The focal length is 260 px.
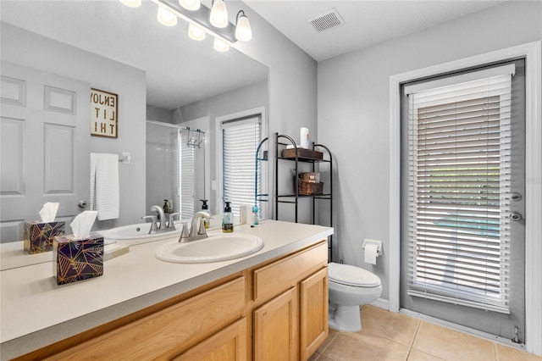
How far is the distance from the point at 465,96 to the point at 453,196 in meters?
0.78

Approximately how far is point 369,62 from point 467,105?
2.93ft

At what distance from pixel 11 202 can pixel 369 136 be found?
2.40 metres

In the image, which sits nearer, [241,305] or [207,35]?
[241,305]

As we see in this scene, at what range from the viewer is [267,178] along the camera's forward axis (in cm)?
211

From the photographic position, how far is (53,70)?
104 centimetres

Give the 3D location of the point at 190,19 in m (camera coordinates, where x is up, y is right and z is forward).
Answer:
(0.92, -0.46, 1.48)

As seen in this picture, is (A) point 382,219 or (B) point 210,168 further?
(A) point 382,219

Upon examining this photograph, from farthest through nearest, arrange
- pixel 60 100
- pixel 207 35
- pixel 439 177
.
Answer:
pixel 439 177, pixel 207 35, pixel 60 100

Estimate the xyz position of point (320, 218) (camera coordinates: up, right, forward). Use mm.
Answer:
(-394, 518, 2693)

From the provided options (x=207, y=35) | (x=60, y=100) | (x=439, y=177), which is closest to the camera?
(x=60, y=100)

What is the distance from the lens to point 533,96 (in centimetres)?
170

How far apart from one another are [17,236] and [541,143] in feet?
9.32

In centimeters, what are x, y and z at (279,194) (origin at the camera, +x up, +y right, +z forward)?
(-12, 7, 220)

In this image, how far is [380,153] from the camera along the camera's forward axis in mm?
2312

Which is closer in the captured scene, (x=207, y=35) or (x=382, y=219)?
(x=207, y=35)

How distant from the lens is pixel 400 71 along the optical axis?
2229mm

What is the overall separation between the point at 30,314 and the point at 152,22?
1368 mm

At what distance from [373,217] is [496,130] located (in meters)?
1.10

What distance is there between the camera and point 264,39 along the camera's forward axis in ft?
6.71

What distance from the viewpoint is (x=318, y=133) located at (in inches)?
106

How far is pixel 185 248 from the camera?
50.1 inches

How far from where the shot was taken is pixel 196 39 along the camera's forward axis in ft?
5.17
